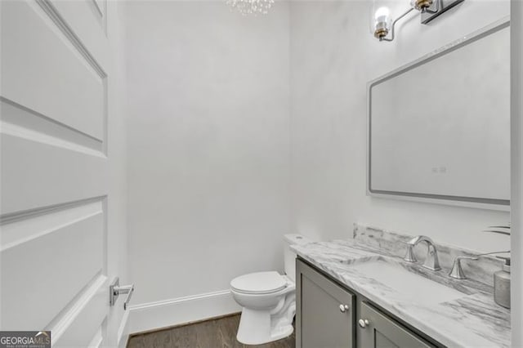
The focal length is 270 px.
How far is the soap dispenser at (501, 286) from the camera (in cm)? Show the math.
Opposite edges: (504, 258), (504, 308)
Real span ≈ 16.3 cm
Apparent span = 308 − 258 = 50 px
Distance from the camera = focal length × real span ÷ apparent span = 270 × 16.3 ÷ 50 = 88.0 cm
